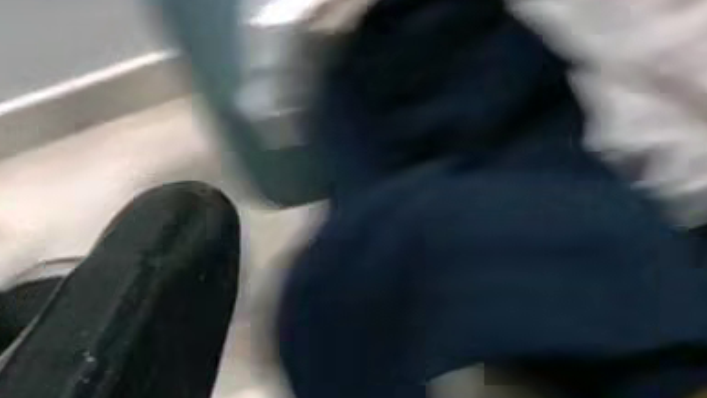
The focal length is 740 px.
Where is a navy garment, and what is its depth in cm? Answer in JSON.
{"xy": [481, 240], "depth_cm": 22.3}
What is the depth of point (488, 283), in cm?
21.6
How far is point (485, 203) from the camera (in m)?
0.23
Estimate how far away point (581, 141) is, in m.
0.24
